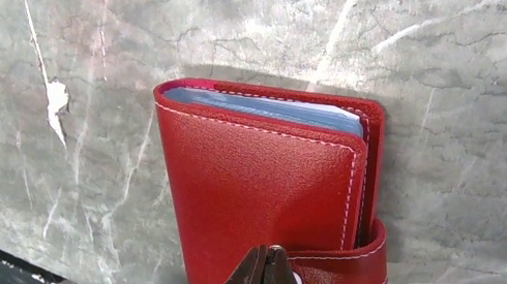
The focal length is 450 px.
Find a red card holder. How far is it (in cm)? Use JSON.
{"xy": [273, 180], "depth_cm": 14.3}
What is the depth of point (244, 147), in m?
0.141
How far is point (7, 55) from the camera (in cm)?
19.2
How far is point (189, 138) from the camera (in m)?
0.148
